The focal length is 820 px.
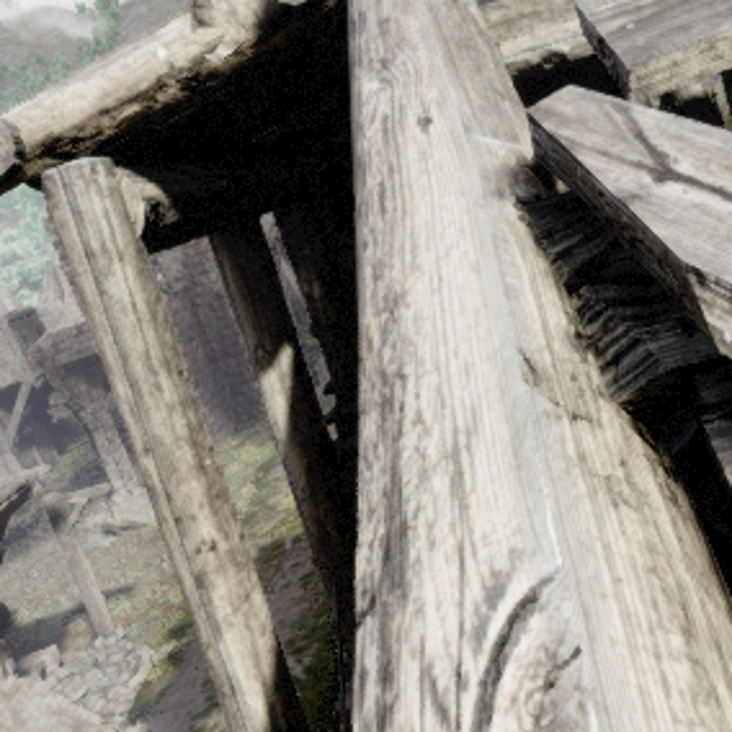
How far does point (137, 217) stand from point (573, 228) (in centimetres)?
382

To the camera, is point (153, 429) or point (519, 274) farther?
point (153, 429)

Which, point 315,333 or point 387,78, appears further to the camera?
point 315,333

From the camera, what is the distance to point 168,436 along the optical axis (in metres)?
5.03

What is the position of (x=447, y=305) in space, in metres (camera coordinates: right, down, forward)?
(0.15, -0.11, 1.47)

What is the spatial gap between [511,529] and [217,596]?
172 inches

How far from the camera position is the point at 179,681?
66.7ft

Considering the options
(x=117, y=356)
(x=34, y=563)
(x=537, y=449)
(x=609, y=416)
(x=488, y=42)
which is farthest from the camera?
(x=34, y=563)

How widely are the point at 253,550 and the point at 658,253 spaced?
24.9 metres

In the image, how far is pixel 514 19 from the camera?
8.20 meters

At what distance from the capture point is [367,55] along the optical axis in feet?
8.95

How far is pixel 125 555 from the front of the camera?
1144 inches

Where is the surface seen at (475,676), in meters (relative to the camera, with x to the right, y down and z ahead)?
(0.13, 0.34, 0.94)

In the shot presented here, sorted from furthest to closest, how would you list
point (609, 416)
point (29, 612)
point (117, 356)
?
1. point (29, 612)
2. point (117, 356)
3. point (609, 416)

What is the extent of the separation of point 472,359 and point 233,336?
118 feet

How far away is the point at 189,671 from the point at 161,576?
6.25 meters

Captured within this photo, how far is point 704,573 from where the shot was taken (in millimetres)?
1098

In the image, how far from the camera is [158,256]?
3650 centimetres

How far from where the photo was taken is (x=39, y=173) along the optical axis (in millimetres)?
4884

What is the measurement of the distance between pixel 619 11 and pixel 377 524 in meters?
1.90

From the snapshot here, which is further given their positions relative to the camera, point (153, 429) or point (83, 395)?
point (83, 395)

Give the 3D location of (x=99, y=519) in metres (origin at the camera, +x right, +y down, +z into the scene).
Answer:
(-8.88, 5.12, 31.74)

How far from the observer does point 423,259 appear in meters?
1.62
